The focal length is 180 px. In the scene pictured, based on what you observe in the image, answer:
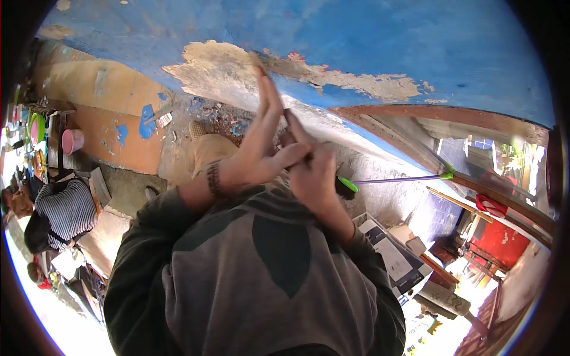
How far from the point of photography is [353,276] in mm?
199

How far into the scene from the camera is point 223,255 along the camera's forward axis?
0.534 ft

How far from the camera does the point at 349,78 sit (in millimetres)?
200

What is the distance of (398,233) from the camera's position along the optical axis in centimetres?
181.4

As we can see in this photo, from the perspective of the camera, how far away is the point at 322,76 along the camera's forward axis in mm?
226

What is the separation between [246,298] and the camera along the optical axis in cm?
13.0

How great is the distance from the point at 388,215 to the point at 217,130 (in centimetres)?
186.0

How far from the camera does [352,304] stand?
0.505ft

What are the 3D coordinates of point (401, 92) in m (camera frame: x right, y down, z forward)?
(0.143, -0.094, 0.169)

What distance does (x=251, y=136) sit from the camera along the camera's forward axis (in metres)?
0.240

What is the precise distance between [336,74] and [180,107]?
1.128m

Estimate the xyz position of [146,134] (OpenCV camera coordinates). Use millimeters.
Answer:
(-943, -266, 1014)

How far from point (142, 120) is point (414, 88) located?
4.667 feet

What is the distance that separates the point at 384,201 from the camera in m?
1.629

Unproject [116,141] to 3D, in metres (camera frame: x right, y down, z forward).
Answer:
(-1.242, -0.228, 0.947)

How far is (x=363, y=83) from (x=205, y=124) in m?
1.075
